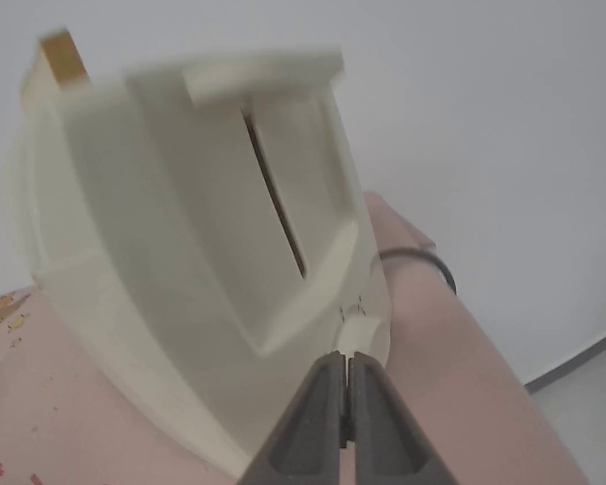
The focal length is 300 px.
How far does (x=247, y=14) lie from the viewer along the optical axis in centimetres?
29.9

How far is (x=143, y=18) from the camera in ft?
1.012

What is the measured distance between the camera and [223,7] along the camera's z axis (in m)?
0.298

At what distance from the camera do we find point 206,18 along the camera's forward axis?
304 millimetres

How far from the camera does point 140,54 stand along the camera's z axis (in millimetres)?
325

